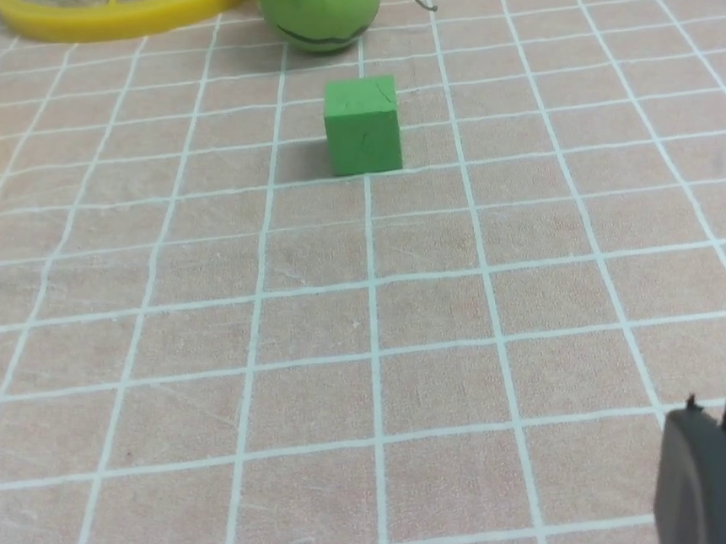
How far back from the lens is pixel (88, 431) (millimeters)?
294 mm
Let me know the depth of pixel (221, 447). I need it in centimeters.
27.9 cm
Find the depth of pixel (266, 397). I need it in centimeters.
29.3 cm
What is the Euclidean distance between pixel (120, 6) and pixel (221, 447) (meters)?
0.382 m
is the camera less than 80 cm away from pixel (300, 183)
yes
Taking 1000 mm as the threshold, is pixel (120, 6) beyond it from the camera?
no
